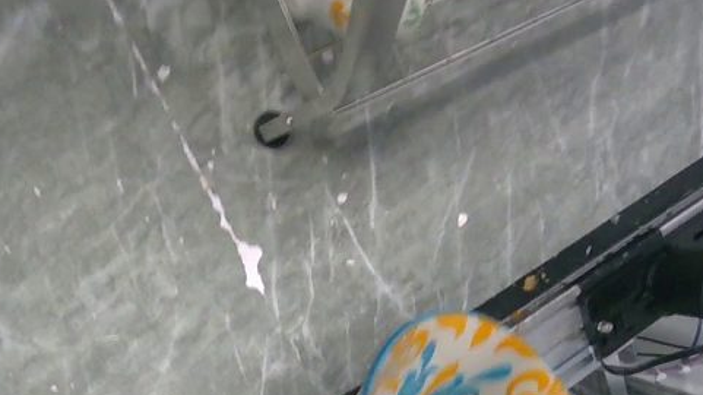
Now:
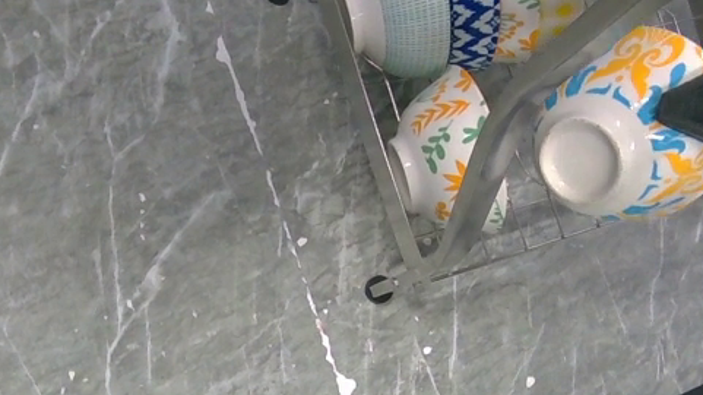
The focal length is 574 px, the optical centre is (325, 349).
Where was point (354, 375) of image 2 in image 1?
[258, 240]
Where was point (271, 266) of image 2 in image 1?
[128, 113]
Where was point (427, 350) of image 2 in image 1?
[342, 198]
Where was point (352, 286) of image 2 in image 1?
[240, 126]
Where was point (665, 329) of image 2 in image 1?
[606, 139]
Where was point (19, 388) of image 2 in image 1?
out of view
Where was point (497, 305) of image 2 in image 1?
[420, 131]
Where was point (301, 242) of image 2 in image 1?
[163, 73]
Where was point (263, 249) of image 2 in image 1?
[113, 89]
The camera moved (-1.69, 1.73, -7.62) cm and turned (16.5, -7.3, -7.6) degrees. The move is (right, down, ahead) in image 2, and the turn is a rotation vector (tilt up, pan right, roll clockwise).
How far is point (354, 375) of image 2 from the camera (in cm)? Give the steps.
Match in image 1: (258, 240)
Lens distortion: small
Corrected for the turn = (258, 240) rotated by (-16.5, 7.3, 7.6) degrees = (336, 404)
Disparity in y = 404 − 375 = 29 px
Pixels from centre = 404 − 349 = 55 px
Depth = (focal length × move down − pixels from centre × move ahead) ÷ disparity = (574 × 1.73 − 55 × (-7.62)) ÷ 29 = (993.02 − (-419.1)) ÷ 29 = 1412.12 ÷ 29 = 48.7 cm
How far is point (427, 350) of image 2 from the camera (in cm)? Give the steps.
Match in image 1: (342, 198)
Lens distortion: small
Corrected for the turn = (342, 198) rotated by (-16.5, 7.3, 7.6) degrees = (423, 374)
Disparity in y = 374 − 350 = 24 px
Pixels from centre = 374 − 349 = 25 px
Depth = (focal length × move down − pixels from centre × move ahead) ÷ disparity = (574 × 1.73 − 25 × (-7.62)) ÷ 24 = (993.02 − (-190.5)) ÷ 24 = 1183.52 ÷ 24 = 49.3 cm
